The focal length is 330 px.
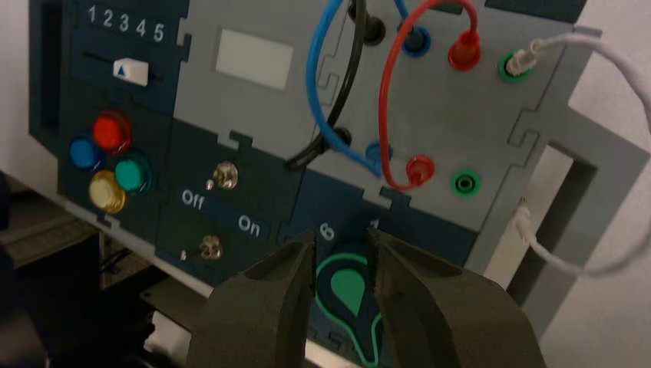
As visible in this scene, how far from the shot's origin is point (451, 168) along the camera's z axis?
0.548 feet

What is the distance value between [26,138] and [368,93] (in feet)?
1.014

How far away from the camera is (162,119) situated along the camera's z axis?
0.228m

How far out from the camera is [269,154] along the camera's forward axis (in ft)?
0.665

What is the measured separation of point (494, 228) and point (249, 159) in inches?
5.73

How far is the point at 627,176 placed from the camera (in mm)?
142

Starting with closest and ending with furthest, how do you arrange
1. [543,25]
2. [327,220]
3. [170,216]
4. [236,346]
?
[236,346] < [543,25] < [327,220] < [170,216]

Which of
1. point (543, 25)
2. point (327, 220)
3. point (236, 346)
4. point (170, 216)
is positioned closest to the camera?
point (236, 346)

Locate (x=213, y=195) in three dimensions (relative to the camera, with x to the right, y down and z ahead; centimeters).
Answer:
(-7.6, 1.0, 22.4)

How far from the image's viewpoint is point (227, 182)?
0.698ft

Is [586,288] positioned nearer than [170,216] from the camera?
Yes

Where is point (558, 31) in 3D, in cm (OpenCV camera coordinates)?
(10.3, -6.6, 14.2)

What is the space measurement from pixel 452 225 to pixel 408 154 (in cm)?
4.4

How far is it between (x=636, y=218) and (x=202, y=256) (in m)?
0.243

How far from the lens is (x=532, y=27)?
5.68 inches

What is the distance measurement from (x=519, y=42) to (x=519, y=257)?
0.356 feet

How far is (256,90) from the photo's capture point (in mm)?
198

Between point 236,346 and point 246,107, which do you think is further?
point 246,107

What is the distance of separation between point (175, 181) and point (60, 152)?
12.4 cm

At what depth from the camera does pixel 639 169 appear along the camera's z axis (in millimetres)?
141

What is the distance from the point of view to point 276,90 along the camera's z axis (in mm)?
193

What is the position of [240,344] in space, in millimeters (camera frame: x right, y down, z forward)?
(-18, 34, 69)

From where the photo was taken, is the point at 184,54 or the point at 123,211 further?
the point at 123,211
